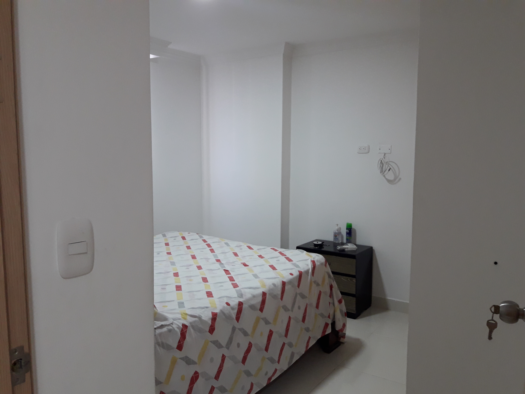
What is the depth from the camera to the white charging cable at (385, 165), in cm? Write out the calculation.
Edge pixels: (384, 153), (388, 172)
Real span parallel to the image plane ~ 16.4 cm
Span in pixels = sqrt((388 - 384)**2 + (172 - 153)**2) = 19 px
Focal length ~ 420 px
Distance = focal length * real span / span in pixels = 420 * 16.4 / 19 = 362.5 cm
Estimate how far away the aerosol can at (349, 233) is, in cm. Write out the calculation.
Edge pixels: (349, 222), (348, 243)
Real span parallel to the image plane ~ 18.7 cm
Span in pixels = sqrt((349 - 348)**2 + (243 - 222)**2) = 21 px
Distance = focal length * real span / span in pixels = 420 * 18.7 / 21 = 374.0 cm
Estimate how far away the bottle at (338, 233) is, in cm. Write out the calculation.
Edge pixels: (337, 223), (337, 243)
Real span parallel to the image plane ~ 18.5 cm
Span in pixels = 243 - 223 = 20 px
Distance = focal length * real span / span in pixels = 420 * 18.5 / 20 = 388.5 cm
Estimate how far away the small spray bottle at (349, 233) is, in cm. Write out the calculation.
Edge pixels: (349, 222), (348, 243)
Real span parallel to the image plane ~ 18.6 cm
Span in pixels = sqrt((349 - 348)**2 + (243 - 222)**2) = 21 px
Distance = focal length * real span / span in pixels = 420 * 18.6 / 21 = 372.0 cm
